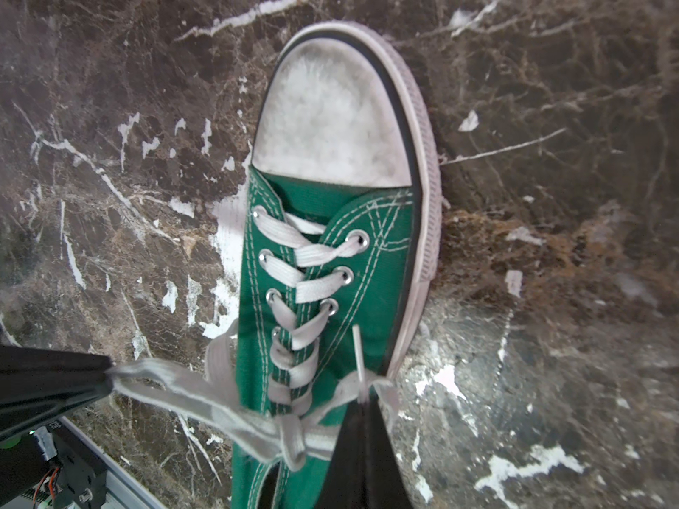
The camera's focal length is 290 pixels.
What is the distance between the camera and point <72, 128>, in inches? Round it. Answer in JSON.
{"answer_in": 10}
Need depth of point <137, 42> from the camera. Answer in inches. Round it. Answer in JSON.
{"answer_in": 8}
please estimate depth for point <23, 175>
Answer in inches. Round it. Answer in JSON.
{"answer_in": 12}
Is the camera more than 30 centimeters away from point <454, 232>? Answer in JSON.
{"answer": false}
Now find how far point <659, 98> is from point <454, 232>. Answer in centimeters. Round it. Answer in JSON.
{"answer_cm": 8}
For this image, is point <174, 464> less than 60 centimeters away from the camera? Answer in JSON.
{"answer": true}
